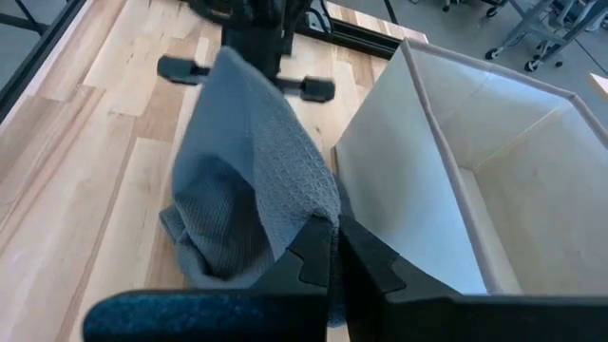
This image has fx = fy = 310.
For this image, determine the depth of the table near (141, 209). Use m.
0.355
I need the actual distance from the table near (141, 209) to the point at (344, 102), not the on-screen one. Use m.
0.391
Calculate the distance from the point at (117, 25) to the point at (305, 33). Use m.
0.351
